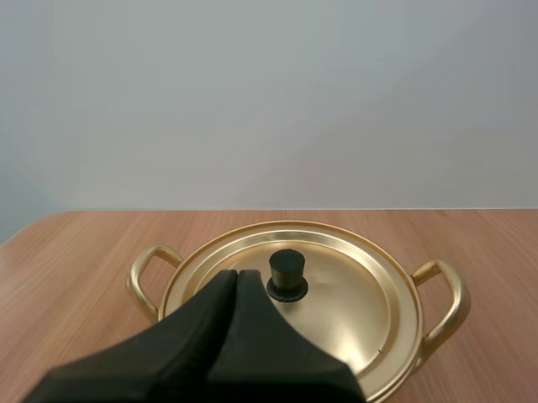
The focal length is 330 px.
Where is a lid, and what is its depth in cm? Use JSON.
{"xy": [357, 308], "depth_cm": 19.9}
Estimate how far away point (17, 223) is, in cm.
46.5
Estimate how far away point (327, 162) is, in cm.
40.9
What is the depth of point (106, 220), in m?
0.42
